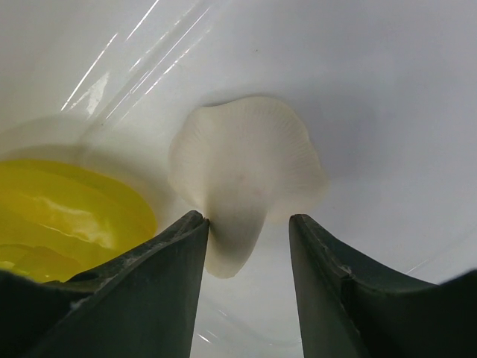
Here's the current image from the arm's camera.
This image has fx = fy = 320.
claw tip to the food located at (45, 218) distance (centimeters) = 8.7
